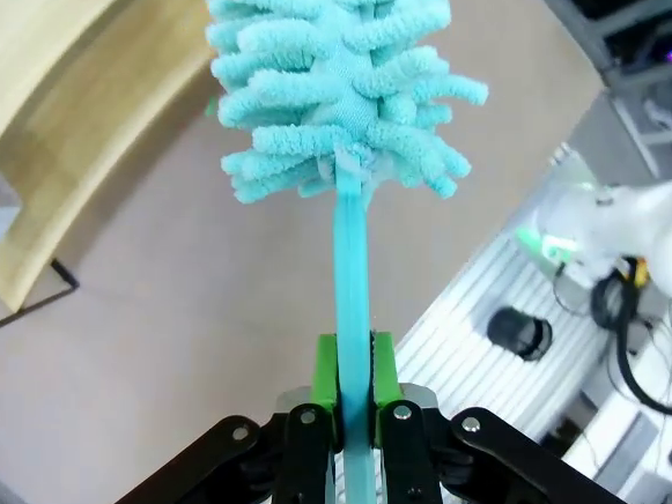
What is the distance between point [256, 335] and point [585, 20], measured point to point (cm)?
192.9 cm
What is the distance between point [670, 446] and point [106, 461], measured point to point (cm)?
130.6 cm
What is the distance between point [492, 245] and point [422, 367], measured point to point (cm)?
25.4 cm
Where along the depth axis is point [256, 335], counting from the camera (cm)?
52.3 cm
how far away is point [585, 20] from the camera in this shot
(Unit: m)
1.454 m
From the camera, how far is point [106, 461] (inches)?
19.5 in
